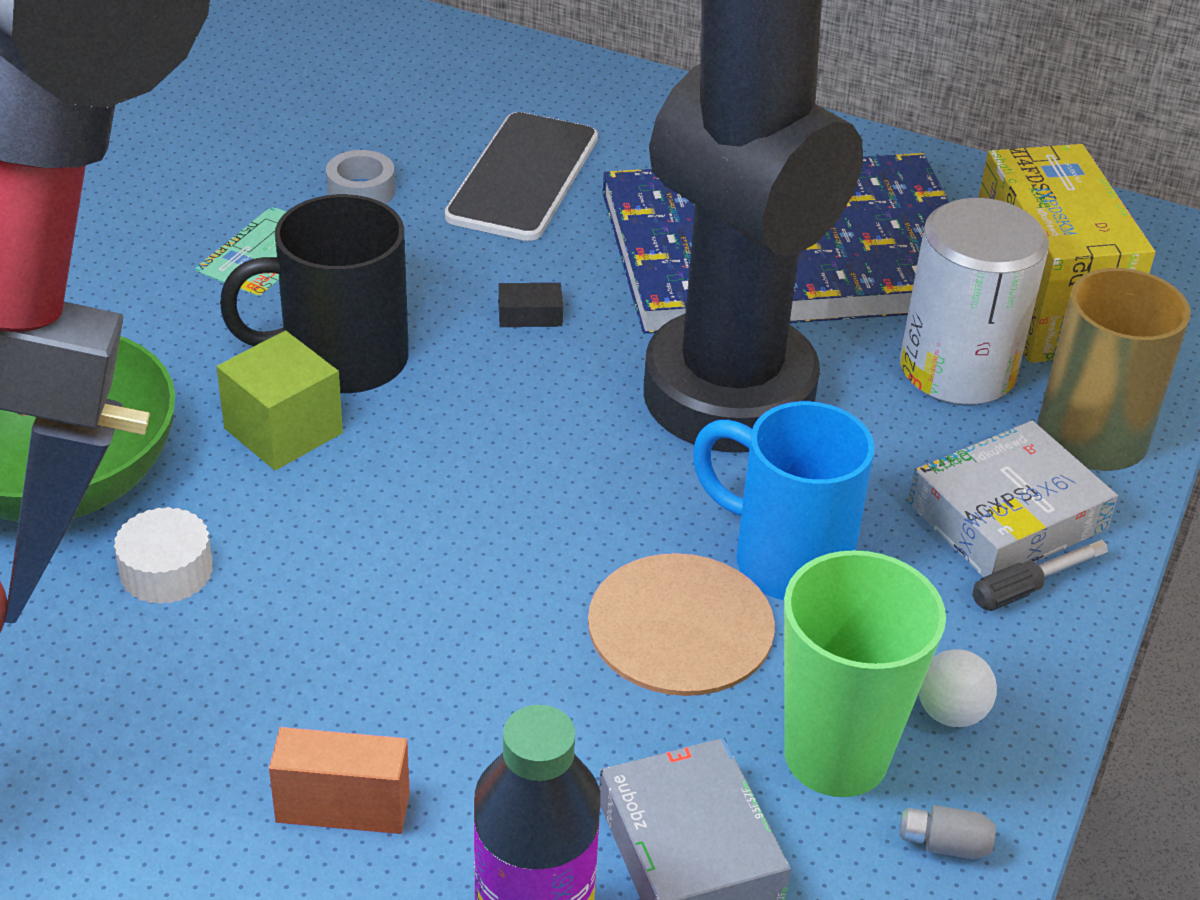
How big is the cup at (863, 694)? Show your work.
Real span ≈ 12.4 cm
Edge pixels: (862, 793), (866, 551)
Apparent span = √((866 − 862)² + (793 − 551)²) = 242 px
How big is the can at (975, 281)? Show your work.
Real span ≈ 12.7 cm
Edge pixels: (947, 402), (995, 200)
Apparent span = √((995 − 947)² + (402 − 200)²) = 208 px
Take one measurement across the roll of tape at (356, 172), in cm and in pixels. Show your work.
Real span ≈ 4.9 cm
Edge pixels: (326, 168), (394, 179)
Apparent span = √((394 − 326)² + (179 − 168)²) = 69 px
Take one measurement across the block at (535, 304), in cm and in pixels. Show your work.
Real span ≈ 4.1 cm
Edge pixels: (498, 305), (562, 304)
Apparent span = √((562 − 498)² + (305 − 304)²) = 64 px
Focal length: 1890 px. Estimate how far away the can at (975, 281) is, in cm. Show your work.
Distance = focal length × real span / apparent span = 1890 × 12.7 / 208 = 115.4 cm
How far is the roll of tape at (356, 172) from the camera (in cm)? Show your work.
Distance = focal length × real span / apparent span = 1890 × 4.9 / 69 = 134.2 cm
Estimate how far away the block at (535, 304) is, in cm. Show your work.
Distance = focal length × real span / apparent span = 1890 × 4.1 / 64 = 121.1 cm
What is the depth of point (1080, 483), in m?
1.081
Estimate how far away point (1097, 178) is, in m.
1.218
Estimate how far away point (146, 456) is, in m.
1.035
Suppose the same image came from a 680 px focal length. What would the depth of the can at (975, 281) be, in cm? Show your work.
Distance = focal length × real span / apparent span = 680 × 12.7 / 208 = 41.5 cm
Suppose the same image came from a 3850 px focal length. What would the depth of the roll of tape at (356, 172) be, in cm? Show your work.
Distance = focal length × real span / apparent span = 3850 × 4.9 / 69 = 273.4 cm
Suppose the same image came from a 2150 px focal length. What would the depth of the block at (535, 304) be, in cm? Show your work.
Distance = focal length × real span / apparent span = 2150 × 4.1 / 64 = 137.7 cm
